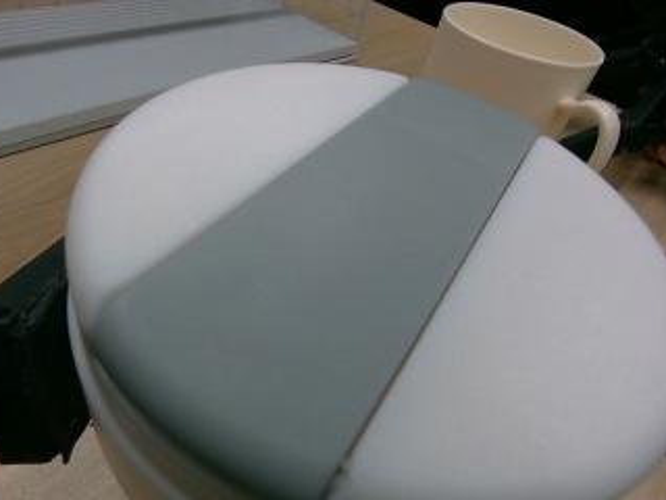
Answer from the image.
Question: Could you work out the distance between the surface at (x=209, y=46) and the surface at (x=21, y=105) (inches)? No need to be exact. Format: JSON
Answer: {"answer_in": 6}

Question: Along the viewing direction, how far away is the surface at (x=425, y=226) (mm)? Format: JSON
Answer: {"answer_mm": 70}

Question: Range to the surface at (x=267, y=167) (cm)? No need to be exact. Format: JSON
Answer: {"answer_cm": 7}

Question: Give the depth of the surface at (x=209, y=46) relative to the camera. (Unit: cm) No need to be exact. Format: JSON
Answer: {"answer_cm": 33}

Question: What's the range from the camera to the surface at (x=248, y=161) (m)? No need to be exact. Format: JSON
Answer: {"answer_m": 0.07}

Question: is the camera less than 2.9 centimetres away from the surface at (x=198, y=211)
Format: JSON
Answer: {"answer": false}

